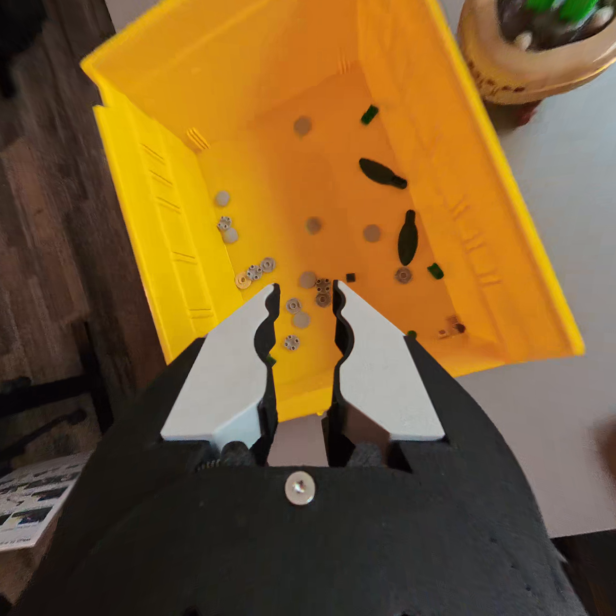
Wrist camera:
What margin of depth does the spot at pixel column 105, row 320 have over the spot at pixel column 496, row 106?
A: 99.5cm
B: 196.1cm
C: 50.5cm
D: 386.5cm
Answer: A
So how far away from us is the yellow bin located at column 160, row 206 in this picture?
A: 20.2cm
B: 7.5cm
C: 12.3cm
Answer: A
Does the spot at pixel column 221, row 51 appear deeper in the image than the spot at pixel column 466, row 97?
A: No
B: Yes
Answer: B
